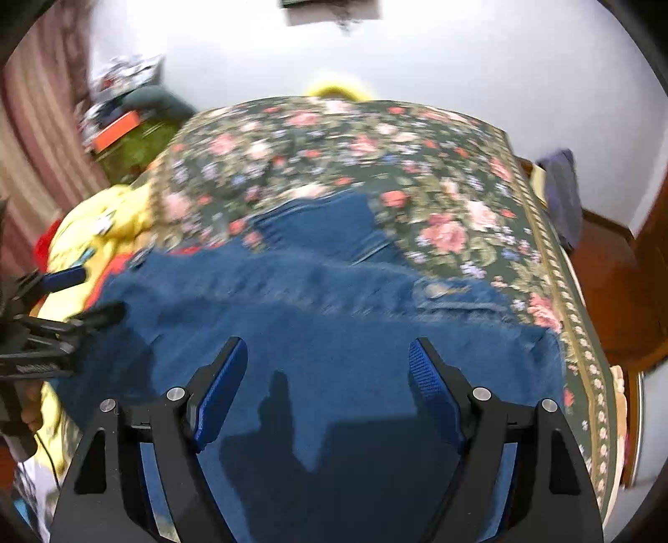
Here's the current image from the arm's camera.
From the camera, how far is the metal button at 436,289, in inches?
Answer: 7.6 in, roughly.
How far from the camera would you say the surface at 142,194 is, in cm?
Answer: Its depth is about 42.4 cm.
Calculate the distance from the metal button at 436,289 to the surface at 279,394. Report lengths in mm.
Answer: I'd say 142 mm.
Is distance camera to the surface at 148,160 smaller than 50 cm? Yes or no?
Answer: no
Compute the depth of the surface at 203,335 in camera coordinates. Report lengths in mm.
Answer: 191 mm or so.
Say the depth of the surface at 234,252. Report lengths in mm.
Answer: It's roughly 228 mm from the lens.
